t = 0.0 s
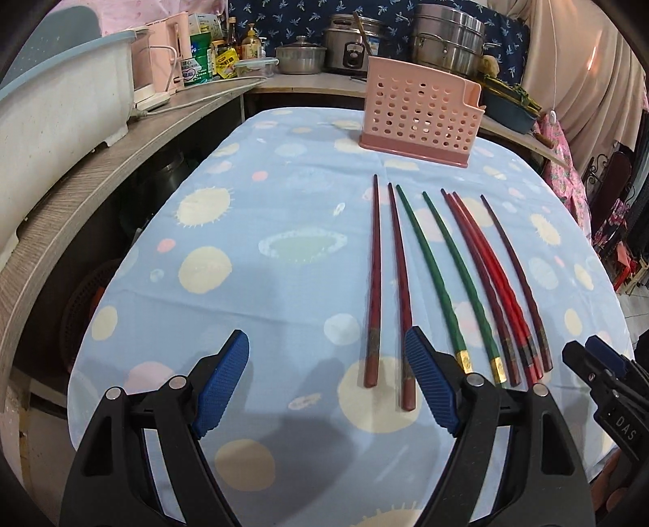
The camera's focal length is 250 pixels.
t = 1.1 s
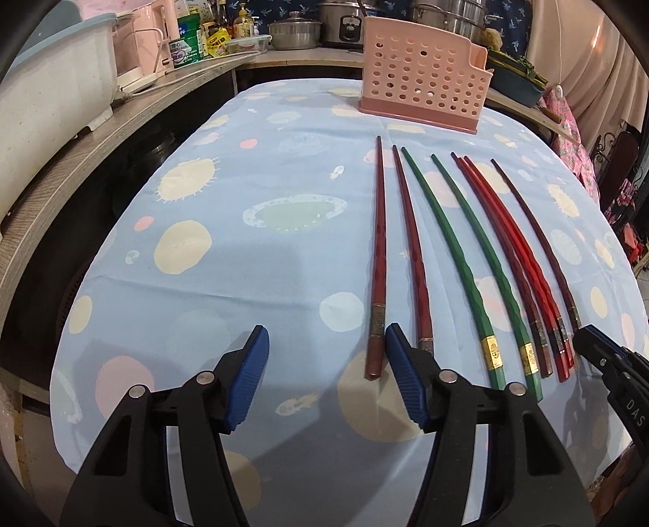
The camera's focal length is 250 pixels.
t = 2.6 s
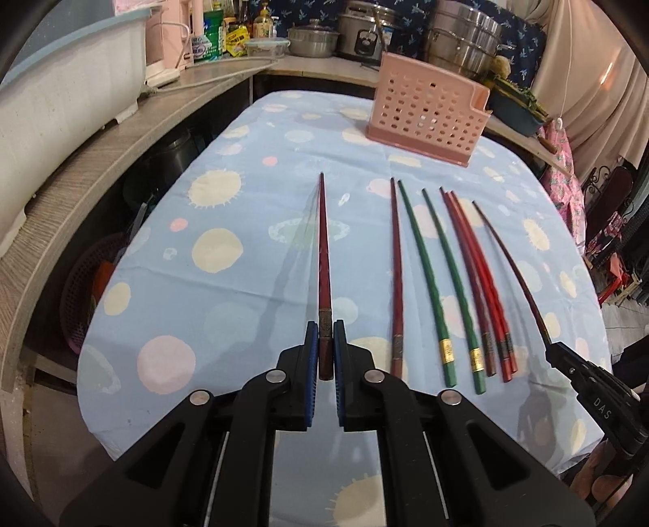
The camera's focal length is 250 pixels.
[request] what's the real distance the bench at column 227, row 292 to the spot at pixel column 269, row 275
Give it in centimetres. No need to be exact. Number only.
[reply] 4
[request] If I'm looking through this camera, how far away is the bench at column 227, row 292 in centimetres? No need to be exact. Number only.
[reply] 19
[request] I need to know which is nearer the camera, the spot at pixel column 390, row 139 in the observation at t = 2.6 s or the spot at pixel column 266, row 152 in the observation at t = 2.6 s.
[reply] spot at pixel column 266, row 152 in the observation at t = 2.6 s
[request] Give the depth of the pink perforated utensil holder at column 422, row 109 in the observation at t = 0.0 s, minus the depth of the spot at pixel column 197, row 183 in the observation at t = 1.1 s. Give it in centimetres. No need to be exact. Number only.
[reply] 8
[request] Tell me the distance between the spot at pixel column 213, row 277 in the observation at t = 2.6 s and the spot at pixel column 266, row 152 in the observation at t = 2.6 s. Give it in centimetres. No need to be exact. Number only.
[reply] 19
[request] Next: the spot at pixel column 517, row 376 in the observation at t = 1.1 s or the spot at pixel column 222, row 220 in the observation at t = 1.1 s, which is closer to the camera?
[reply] spot at pixel column 517, row 376 in the observation at t = 1.1 s
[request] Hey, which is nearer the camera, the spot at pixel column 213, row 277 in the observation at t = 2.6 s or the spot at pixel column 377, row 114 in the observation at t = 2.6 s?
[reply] spot at pixel column 213, row 277 in the observation at t = 2.6 s
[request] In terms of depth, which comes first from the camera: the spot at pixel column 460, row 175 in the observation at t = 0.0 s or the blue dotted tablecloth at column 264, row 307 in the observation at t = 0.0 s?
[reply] blue dotted tablecloth at column 264, row 307 in the observation at t = 0.0 s
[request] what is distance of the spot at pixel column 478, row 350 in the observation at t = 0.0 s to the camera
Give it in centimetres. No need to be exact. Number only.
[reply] 15
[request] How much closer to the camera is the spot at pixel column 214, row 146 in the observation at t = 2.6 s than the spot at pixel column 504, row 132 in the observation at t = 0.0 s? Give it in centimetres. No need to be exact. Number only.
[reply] 21
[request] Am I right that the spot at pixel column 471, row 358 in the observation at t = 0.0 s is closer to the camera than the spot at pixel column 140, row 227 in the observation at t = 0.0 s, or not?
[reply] Yes.
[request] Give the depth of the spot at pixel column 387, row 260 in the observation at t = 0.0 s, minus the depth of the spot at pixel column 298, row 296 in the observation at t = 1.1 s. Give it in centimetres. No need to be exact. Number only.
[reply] 7
